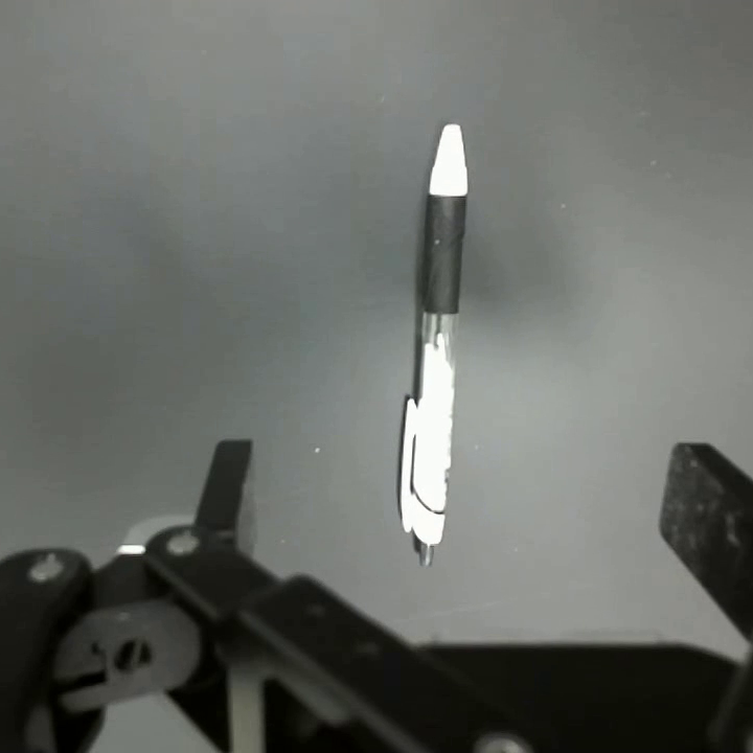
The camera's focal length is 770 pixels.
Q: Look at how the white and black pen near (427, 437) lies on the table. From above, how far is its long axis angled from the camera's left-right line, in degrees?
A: 86 degrees
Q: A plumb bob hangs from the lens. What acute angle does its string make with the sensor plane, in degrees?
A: 74 degrees
